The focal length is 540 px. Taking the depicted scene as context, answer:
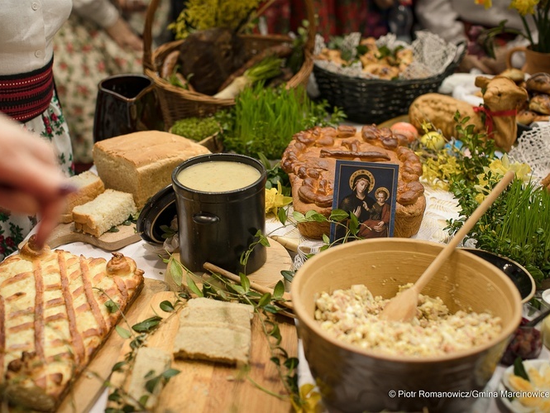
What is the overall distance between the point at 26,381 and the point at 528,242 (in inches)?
47.8

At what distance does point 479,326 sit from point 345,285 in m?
0.28

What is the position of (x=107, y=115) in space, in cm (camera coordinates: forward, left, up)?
(200, 62, 34)

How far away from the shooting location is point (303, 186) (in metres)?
1.65

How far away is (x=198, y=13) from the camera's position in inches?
107

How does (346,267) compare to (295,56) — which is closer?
(346,267)

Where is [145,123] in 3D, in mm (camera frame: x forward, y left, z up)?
(2055, 494, 315)

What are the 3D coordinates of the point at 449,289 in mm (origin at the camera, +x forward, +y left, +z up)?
(1179, -375, -178)

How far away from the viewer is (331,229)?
1.51m

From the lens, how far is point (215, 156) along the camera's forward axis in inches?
59.0

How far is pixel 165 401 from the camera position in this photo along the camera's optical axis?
1029mm

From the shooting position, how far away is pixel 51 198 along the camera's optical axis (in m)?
0.71

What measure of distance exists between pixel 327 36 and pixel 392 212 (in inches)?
97.2

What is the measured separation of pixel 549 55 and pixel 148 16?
5.97 feet

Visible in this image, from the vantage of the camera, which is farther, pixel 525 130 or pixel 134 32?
pixel 134 32

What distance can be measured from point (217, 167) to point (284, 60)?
1.44 meters

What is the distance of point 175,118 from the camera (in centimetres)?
238

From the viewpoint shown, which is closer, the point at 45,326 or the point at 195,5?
the point at 45,326

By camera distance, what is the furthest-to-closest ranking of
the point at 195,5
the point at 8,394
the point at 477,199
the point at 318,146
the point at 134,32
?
the point at 134,32
the point at 195,5
the point at 318,146
the point at 477,199
the point at 8,394

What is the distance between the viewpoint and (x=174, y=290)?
4.56 ft

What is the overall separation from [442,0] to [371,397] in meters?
3.62

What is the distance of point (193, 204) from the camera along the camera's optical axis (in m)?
1.30

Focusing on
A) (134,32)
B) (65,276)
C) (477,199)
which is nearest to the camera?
(65,276)
